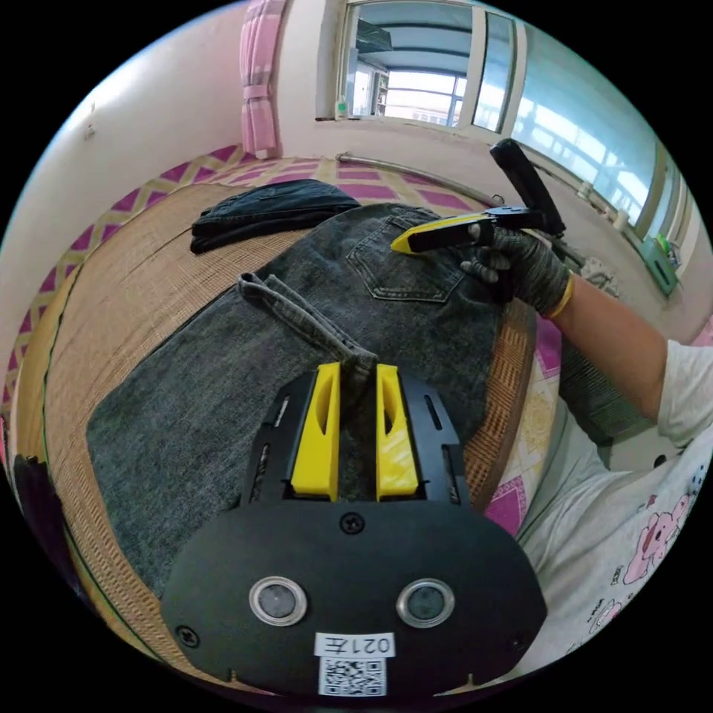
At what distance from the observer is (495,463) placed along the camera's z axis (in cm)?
15.4

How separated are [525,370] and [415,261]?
0.187 m

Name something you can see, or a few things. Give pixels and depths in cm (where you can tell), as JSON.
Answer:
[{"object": "woven straw mat", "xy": [127, 297]}, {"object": "grey washed jeans", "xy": [244, 370]}, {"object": "back pocket", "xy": [405, 260], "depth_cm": 23.2}]

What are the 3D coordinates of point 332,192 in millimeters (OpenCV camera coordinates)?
(-61, -361, 361)

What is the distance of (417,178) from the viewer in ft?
2.319

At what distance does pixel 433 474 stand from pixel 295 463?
0.161 ft

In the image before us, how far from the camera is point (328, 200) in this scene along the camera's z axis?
1.131 feet

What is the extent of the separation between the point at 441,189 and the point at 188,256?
901 millimetres

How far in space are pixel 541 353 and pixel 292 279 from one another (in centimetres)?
33.8

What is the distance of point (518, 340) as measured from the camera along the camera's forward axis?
0.225 metres

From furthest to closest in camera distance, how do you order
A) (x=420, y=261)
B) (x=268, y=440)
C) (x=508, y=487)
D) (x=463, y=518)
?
(x=420, y=261)
(x=508, y=487)
(x=268, y=440)
(x=463, y=518)

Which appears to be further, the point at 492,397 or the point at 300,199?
the point at 300,199

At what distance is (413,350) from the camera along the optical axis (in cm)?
18.6

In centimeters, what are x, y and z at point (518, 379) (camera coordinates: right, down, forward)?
(17.7, 2.0, 19.7)

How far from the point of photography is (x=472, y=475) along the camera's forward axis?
0.147 metres

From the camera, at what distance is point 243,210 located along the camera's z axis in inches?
12.10

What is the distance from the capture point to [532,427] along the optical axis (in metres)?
0.173
